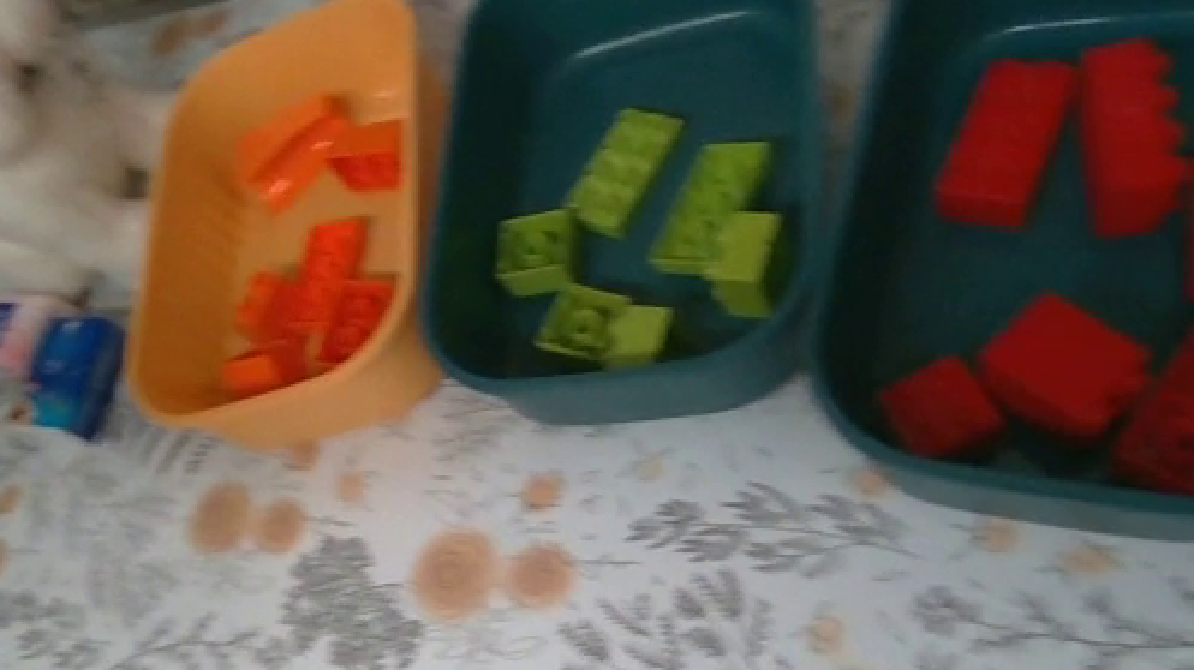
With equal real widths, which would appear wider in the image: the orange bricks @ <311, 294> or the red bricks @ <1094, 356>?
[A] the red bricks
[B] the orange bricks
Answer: [A] the red bricks
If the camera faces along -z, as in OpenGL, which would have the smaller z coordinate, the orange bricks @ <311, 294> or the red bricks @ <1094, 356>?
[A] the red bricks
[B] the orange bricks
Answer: [B] the orange bricks
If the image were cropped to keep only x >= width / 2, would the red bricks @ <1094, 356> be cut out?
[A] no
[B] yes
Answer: [A] no
